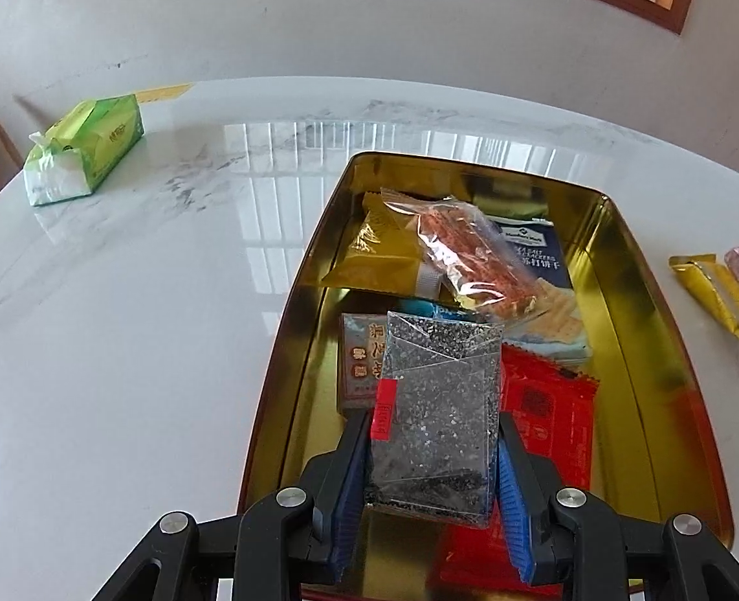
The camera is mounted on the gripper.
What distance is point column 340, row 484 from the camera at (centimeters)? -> The depth is 8.2cm.
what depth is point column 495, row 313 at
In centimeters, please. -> Close to 17.2cm.
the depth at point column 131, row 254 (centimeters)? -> About 24.6cm.
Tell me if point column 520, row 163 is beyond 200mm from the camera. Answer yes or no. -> Yes.
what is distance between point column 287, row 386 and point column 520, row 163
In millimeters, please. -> I get 316mm.
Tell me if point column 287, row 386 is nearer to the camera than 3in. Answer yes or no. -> No.
